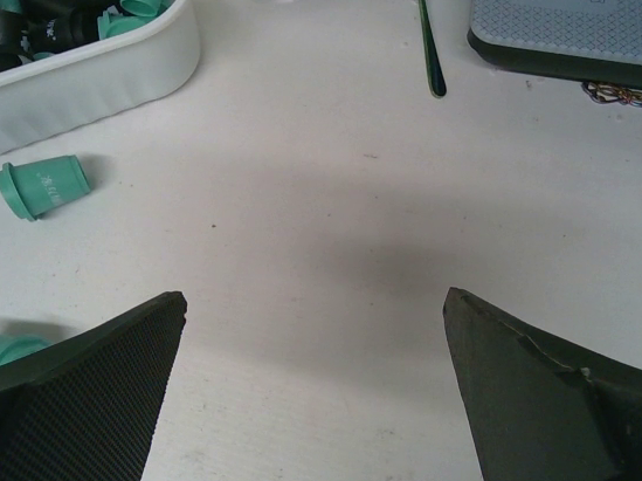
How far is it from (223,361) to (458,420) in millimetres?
125

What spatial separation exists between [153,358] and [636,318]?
9.87 inches

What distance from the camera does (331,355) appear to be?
0.24 metres

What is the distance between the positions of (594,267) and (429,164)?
0.367ft

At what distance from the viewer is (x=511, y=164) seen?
0.29 m

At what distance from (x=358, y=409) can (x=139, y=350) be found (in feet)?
0.48

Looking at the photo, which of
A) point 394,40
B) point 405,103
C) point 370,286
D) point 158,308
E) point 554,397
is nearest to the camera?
point 554,397

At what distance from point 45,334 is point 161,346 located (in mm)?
164

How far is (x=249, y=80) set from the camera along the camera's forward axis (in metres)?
0.32

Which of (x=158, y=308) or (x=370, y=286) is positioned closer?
(x=158, y=308)

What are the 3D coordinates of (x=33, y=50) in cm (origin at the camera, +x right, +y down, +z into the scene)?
(-19.7, -13.0, 31.1)

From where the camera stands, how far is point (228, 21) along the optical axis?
34.6 centimetres

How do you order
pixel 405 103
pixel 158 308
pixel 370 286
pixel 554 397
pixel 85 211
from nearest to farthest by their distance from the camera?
pixel 554 397
pixel 158 308
pixel 370 286
pixel 85 211
pixel 405 103

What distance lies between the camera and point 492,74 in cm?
32.0

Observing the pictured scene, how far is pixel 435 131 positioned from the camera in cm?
30.2

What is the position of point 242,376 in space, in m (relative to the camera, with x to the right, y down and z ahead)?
(-0.042, 0.072, 0.241)

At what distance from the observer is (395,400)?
0.770ft

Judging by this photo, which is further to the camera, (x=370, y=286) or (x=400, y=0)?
(x=400, y=0)

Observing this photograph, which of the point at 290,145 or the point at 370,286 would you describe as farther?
the point at 290,145

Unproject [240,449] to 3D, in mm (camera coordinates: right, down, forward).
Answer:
(-40, 105, 227)

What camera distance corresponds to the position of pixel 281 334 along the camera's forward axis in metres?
0.25

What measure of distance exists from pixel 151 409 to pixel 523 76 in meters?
0.31

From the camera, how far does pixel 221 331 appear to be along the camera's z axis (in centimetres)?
25.1
